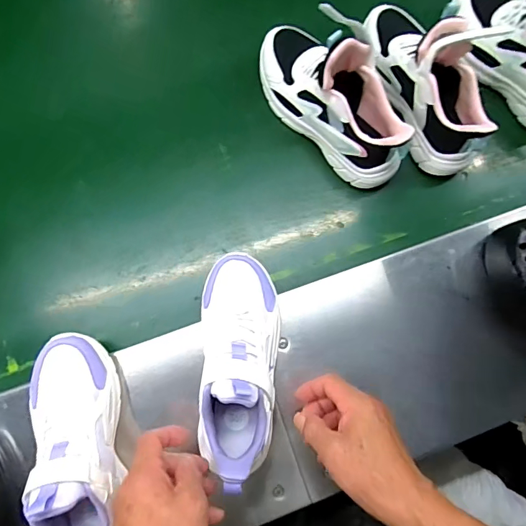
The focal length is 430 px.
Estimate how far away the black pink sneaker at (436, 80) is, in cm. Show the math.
Edge pixels: (445, 17), (445, 177)
Actual span parallel to the image plane: about 20.4 cm
Span in the image = 177 - 17 = 160 px
Depth = focal length * actual span / span in the image = 430 * 20.4 / 160 = 54.8 cm
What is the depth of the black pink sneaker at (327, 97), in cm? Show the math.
Edge pixels: (268, 31), (403, 159)
Actual span parallel to the image plane: about 23.1 cm
Span in the image = sqrt((403 - 268)^2 + (159 - 31)^2) = 186 px
Depth = focal length * actual span / span in the image = 430 * 23.1 / 186 = 53.4 cm
